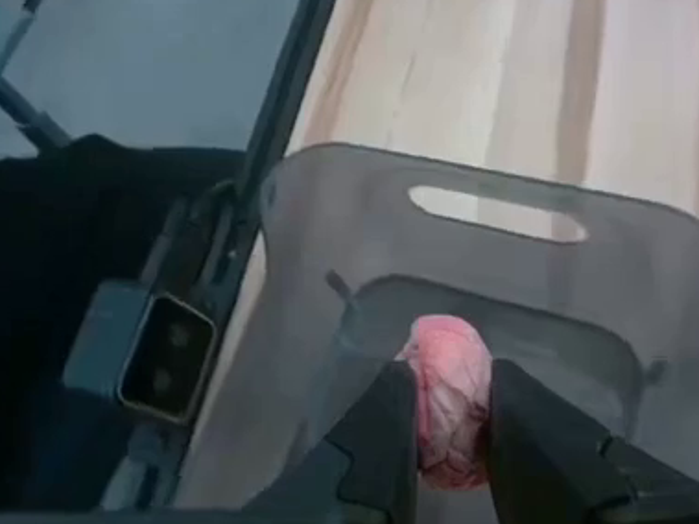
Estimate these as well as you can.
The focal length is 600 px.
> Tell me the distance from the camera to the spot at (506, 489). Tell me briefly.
8.4cm, roughly.
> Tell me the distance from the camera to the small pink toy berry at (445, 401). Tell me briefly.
9.5cm, roughly.
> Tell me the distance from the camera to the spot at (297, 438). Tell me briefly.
23.9cm, roughly.
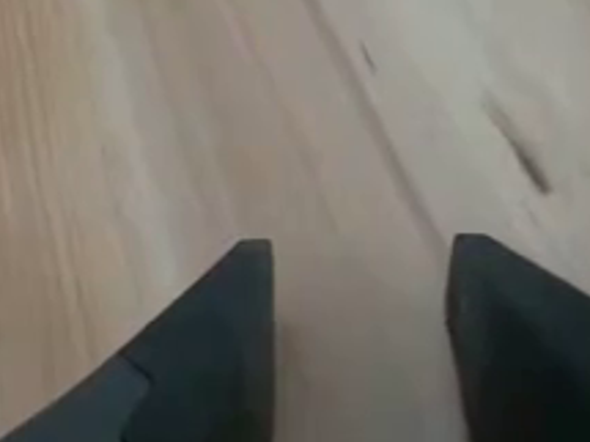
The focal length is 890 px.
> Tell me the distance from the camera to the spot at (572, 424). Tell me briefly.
7.4cm, roughly.
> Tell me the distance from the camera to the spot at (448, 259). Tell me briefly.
11.7cm, roughly.
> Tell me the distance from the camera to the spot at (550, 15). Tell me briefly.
13.7cm, roughly.
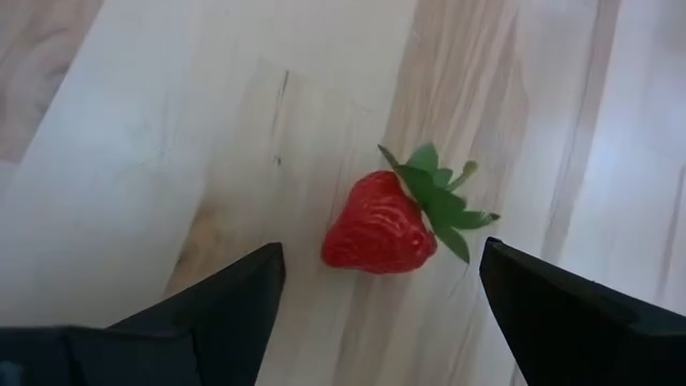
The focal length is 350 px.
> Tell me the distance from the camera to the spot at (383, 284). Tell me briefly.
12.6cm, roughly.
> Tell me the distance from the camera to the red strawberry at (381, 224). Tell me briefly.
11.1cm, roughly.
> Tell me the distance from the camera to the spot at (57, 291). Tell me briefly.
9.1cm, roughly.
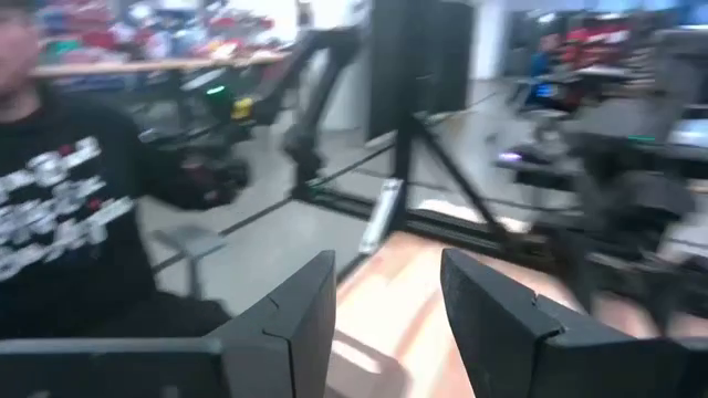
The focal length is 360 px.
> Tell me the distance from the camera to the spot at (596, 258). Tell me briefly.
33.7cm, roughly.
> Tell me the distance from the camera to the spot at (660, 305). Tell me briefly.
32.9cm, roughly.
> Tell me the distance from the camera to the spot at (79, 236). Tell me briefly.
67.7cm, roughly.
